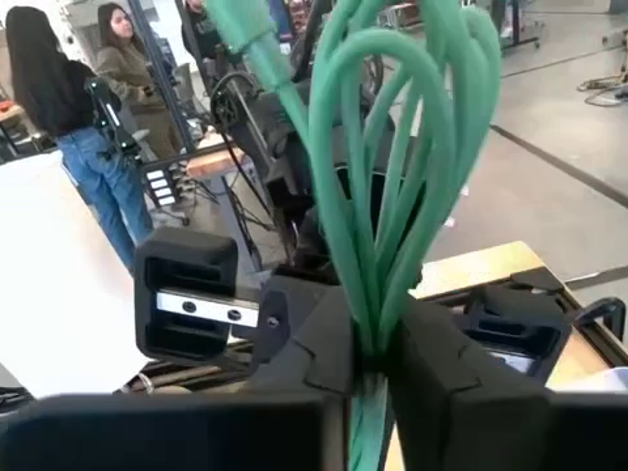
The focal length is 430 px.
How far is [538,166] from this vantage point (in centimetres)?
289.1

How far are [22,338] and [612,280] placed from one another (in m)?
2.096

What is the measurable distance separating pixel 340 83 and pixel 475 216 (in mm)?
2651

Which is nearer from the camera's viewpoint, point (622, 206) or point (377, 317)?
point (377, 317)

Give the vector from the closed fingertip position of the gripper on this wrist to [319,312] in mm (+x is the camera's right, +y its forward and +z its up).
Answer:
(-14, -20, 2)

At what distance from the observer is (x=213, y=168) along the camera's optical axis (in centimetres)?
183.9

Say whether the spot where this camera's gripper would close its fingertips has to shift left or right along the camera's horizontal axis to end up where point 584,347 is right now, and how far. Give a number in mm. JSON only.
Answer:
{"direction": "right", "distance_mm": 360}

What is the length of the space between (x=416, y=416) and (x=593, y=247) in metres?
2.355

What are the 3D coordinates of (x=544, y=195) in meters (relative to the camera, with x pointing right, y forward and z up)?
(1.419, 2.540, 0.245)

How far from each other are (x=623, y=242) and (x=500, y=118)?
7.377 feet

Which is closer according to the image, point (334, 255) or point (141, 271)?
point (334, 255)

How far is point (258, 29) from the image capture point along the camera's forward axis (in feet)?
0.269

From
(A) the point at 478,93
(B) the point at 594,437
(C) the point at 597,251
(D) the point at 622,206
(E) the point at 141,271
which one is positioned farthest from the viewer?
(D) the point at 622,206

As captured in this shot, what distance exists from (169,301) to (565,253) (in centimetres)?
224.3

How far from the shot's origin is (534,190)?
261.9cm

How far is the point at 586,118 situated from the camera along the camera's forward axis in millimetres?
3407

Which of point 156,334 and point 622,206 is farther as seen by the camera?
point 622,206

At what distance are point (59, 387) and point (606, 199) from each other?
8.905 ft

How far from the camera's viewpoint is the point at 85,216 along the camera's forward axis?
1.551 ft

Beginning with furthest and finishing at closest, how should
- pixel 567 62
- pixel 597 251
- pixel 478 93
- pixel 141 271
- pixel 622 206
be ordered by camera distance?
pixel 567 62
pixel 622 206
pixel 597 251
pixel 141 271
pixel 478 93

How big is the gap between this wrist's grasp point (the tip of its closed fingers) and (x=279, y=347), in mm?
88

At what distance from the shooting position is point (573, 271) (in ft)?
6.228

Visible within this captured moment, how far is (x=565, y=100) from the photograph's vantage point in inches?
151.88

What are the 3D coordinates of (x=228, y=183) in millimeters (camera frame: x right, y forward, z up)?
(-395, 1984, 239)

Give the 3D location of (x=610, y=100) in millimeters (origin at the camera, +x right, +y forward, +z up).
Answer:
(2600, 3586, 1187)

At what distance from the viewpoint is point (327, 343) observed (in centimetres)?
7.3

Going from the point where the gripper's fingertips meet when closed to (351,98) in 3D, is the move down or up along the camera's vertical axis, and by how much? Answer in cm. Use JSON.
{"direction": "up", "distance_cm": 4.3}
